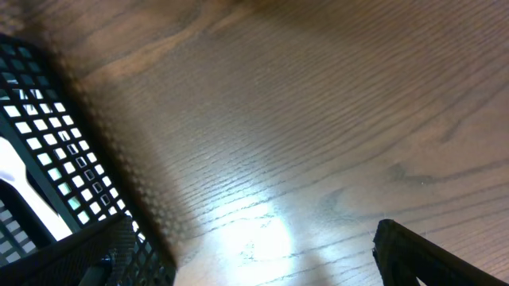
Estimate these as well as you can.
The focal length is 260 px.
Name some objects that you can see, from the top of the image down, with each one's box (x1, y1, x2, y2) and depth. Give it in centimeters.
1. black mesh basket: [0, 35, 175, 285]; 19.2 cm
2. white plastic spoon: [0, 137, 72, 241]; 24.1 cm

